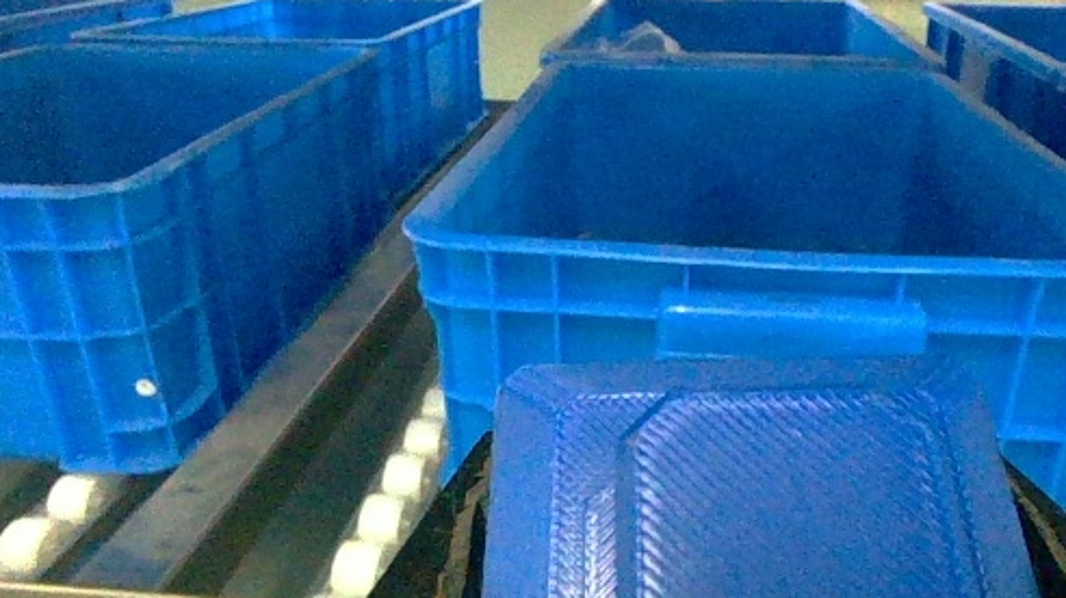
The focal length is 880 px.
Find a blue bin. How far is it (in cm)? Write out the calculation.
Position in the image: (703, 523)
Edges: (486, 561), (1028, 561)
Size in pixels = 1028 - 486 = 542 px
Actual size ≈ 4.2 cm
Depth = focal length × actual size / size in pixels = 880 × 4.2 / 542 = 6.8 cm
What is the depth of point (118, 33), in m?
0.879
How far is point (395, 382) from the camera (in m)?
0.570
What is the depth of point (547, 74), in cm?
67.6
